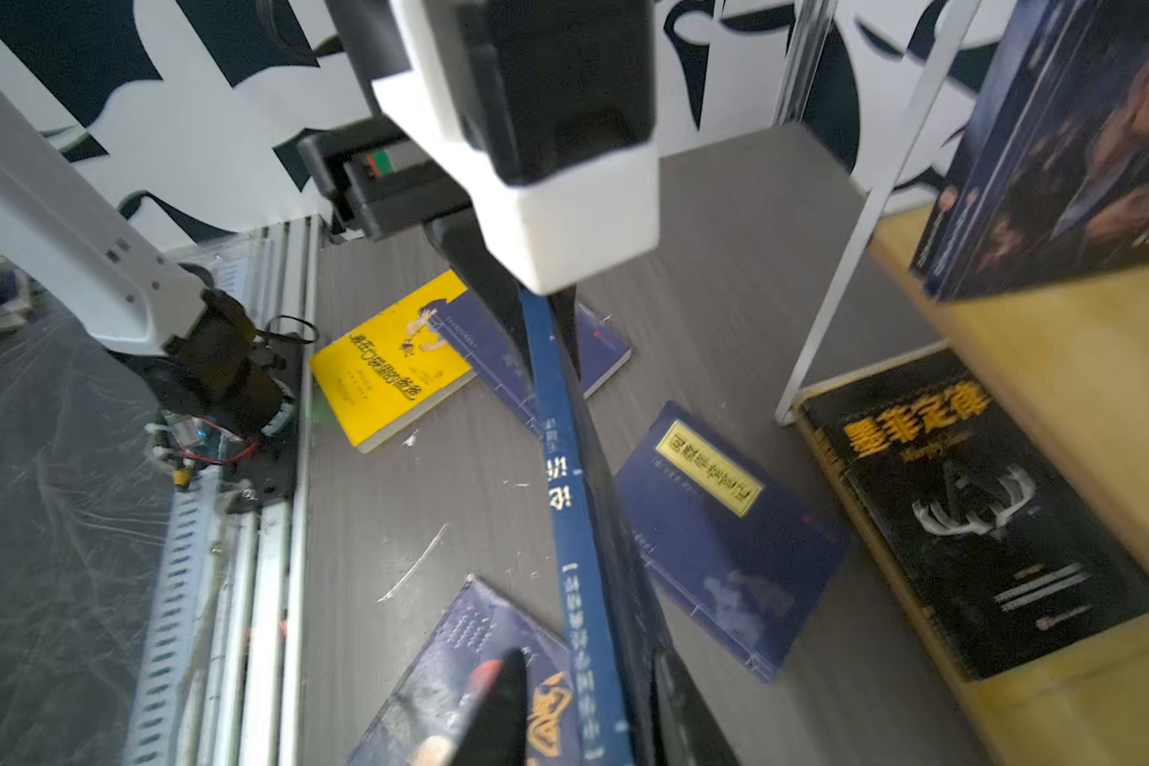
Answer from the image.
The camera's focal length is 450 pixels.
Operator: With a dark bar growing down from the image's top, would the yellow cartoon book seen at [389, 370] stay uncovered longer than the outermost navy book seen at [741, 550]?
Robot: no
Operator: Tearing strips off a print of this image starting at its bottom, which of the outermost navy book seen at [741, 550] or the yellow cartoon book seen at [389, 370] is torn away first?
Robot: the outermost navy book
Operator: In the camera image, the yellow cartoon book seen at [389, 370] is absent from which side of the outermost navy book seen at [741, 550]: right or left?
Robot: right
